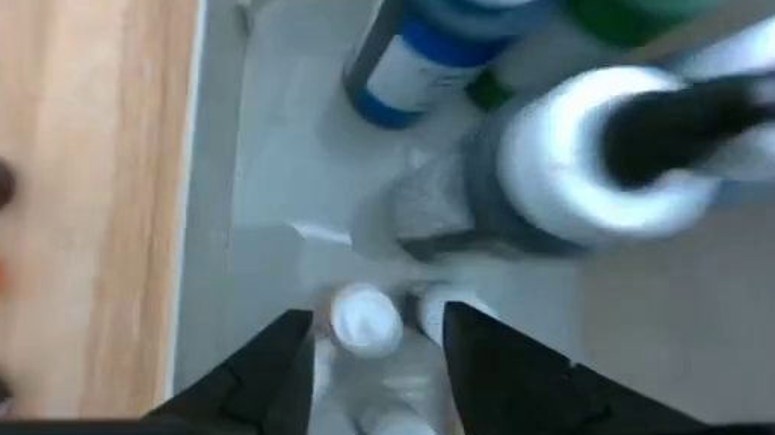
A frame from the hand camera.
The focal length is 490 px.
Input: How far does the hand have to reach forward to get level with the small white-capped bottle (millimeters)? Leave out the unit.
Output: 17
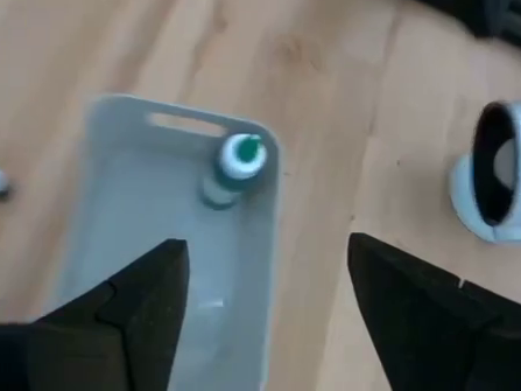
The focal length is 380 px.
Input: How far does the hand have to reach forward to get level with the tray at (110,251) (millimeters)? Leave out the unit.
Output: 172
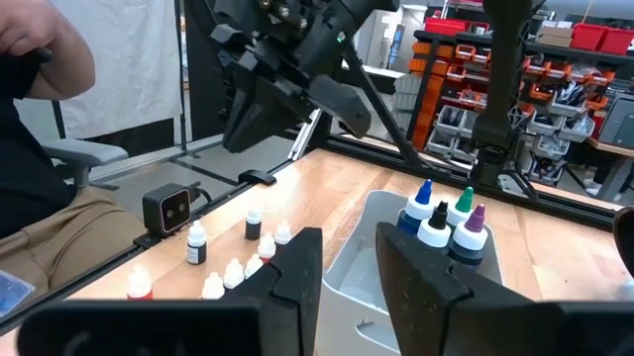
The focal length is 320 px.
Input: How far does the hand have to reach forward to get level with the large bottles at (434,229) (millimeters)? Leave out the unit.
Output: 157
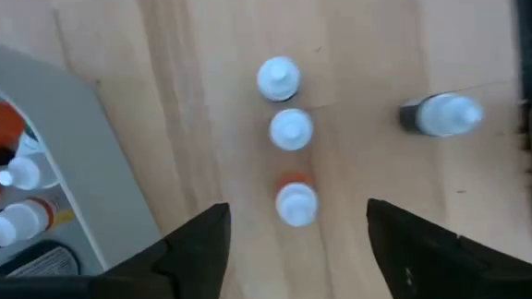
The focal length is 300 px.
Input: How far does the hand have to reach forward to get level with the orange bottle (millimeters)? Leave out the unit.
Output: 12
